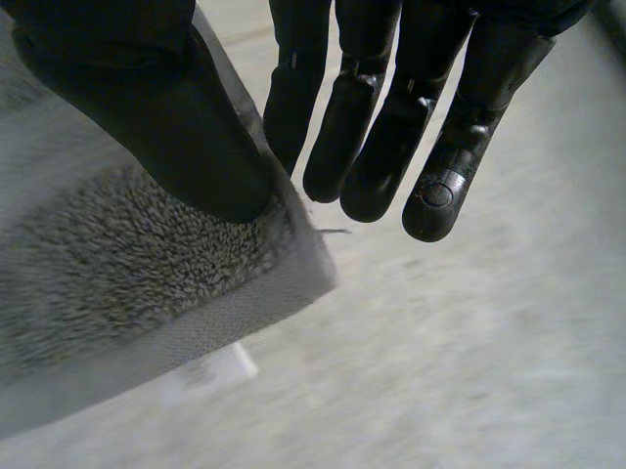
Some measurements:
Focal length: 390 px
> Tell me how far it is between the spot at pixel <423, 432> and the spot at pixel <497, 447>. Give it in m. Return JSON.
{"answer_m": 0.138}
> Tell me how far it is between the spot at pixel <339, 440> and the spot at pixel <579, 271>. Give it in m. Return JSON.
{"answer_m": 0.568}
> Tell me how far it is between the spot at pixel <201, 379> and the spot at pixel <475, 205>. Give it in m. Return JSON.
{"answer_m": 0.533}
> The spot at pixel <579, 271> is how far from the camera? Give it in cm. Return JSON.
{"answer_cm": 74.6}
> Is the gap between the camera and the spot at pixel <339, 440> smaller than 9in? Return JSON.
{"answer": false}
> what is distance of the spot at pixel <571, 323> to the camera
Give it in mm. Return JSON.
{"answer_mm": 718}
